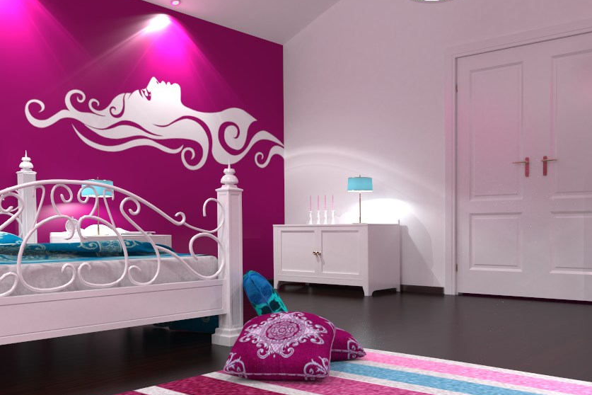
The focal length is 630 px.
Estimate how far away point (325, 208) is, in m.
5.932
